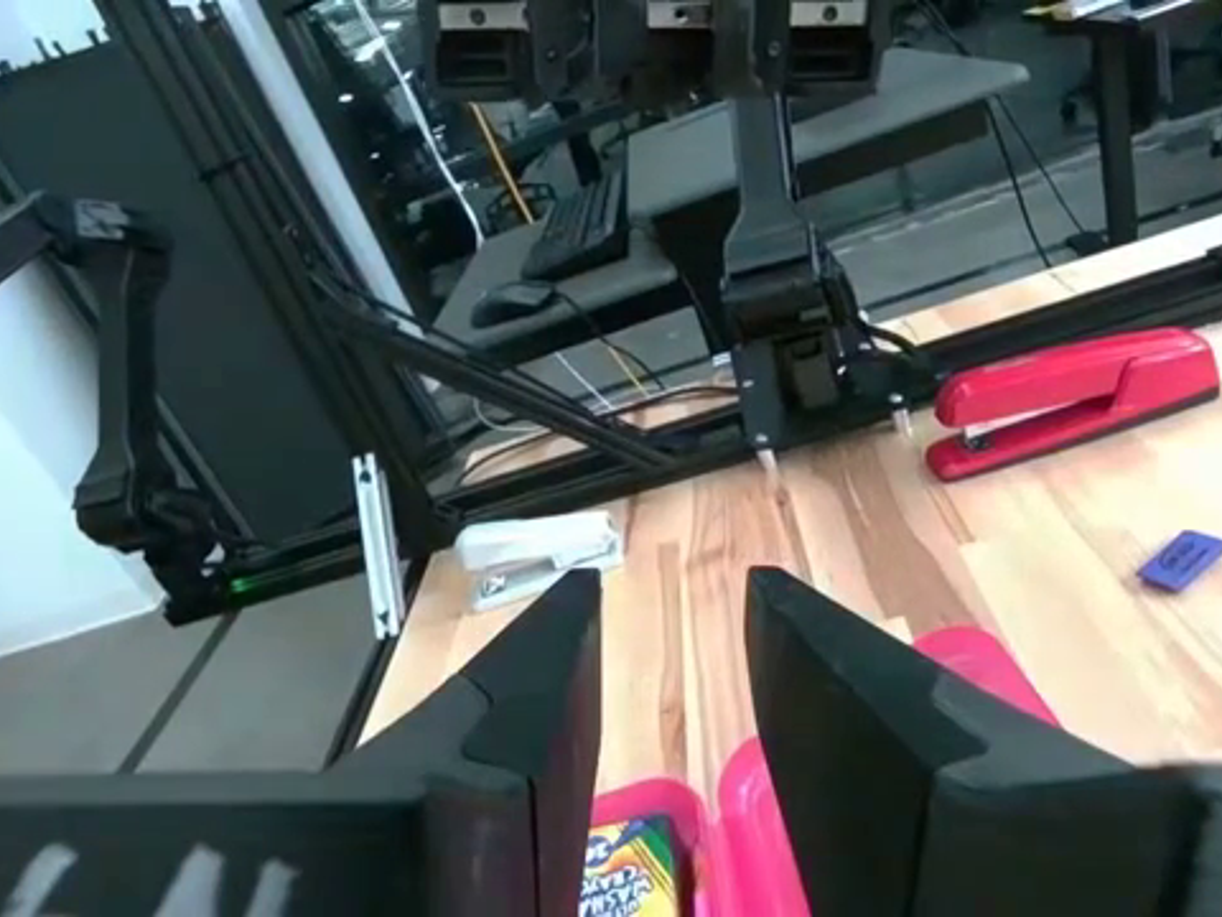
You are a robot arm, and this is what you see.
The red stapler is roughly 0.062 meters across.
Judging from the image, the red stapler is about 0.159 meters long.
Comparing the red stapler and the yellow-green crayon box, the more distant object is the red stapler.
